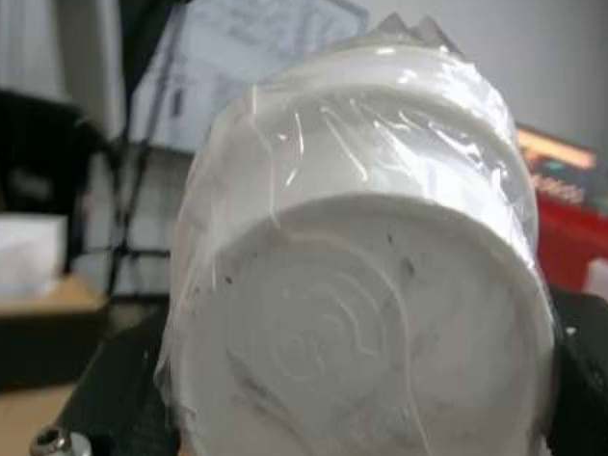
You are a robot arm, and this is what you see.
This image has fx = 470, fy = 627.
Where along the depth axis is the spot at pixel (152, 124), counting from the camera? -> The spot at pixel (152, 124) sits about 244.4 centimetres away.
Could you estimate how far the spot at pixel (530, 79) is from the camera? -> Estimated at 407.0 centimetres.
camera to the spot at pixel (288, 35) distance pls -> Roughly 280.5 centimetres.
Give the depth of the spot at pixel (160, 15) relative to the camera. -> Around 123.3 centimetres.
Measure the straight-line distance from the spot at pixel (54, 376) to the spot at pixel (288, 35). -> Best guess: 247.8 centimetres.
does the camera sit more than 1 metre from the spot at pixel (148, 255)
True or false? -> True.
